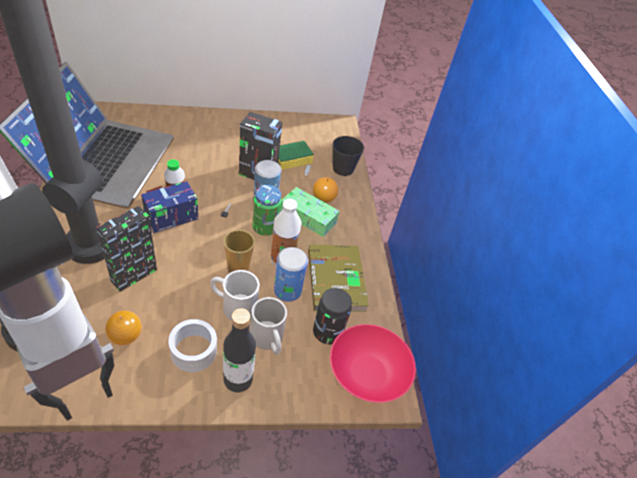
Comparing the box at <128, 248> and the spot at <31, 106>, the more distant object is the box at <128, 248>.
Comparing the mug at <237, 288> and the spot at <268, 145>, the more distant object is the spot at <268, 145>.
Comparing the spot at <70, 207> and the spot at <337, 274>, the more distant object is the spot at <337, 274>.
Seen from the camera, the spot at <353, 375> lies at a depth of 1094mm.
The bowl at <373, 363> has a depth from the camera of 1118mm.
The actual distance between the spot at <31, 106> and the box at <128, 248> is close to 329mm.
The spot at <263, 310> sits 1116mm from the camera.
